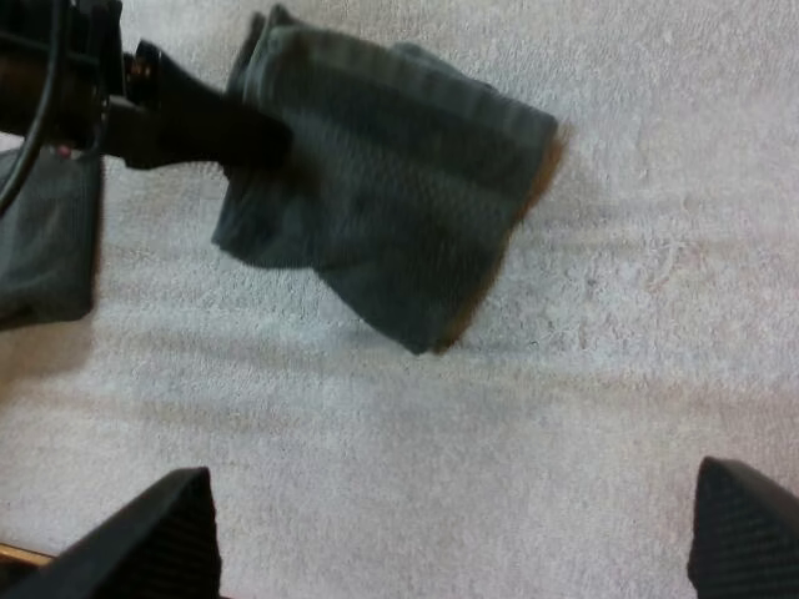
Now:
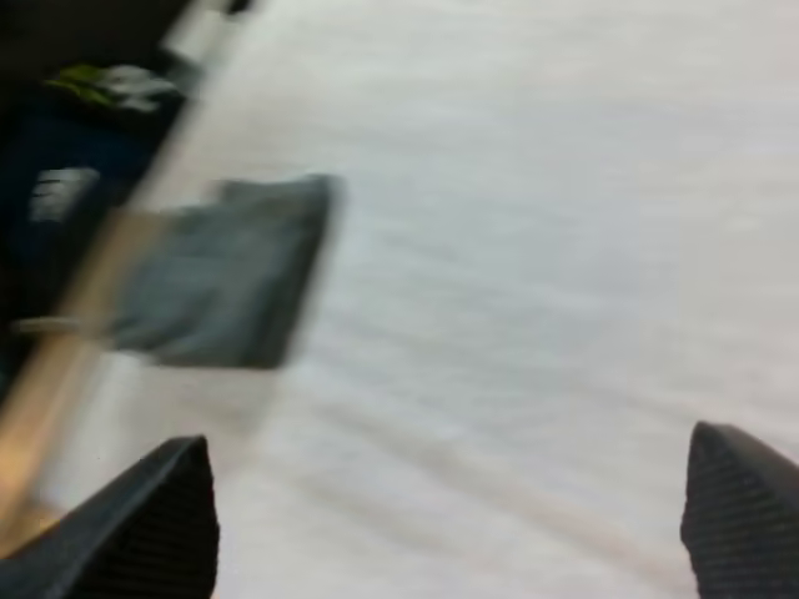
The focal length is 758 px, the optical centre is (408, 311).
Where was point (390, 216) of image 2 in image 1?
hidden
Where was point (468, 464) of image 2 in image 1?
[269, 335]
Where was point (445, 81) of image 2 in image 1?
out of view
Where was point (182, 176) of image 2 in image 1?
out of view
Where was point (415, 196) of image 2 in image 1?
hidden
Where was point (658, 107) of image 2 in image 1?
out of view
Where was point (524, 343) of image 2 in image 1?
hidden
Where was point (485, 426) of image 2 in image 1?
[277, 296]
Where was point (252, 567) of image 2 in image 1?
[87, 492]
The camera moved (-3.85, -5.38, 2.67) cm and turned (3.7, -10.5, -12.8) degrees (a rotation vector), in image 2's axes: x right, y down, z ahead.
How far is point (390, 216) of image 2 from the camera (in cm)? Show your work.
Match in image 1: hidden, so can't triangulate
Depth by eye ≈ 55.8 cm
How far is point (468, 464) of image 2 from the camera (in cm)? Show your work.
Match in image 1: (269, 335)
Lens distortion: small
Without the rotation = (269, 335) rotated by (-3.7, 10.5, 12.8) degrees = (401, 367)
Parallax in y = 367 − 464 = -97 px
Pixels from centre = 367 − 311 = 56 px
Depth = (focal length × move down − pixels from centre × move ahead) ÷ parallax = (758 × (-5.38) − 56 × 2.67) ÷ (-97) = (-4078.04 − 149.52) ÷ (-97) = -4227.56 ÷ (-97) = 43.6 cm
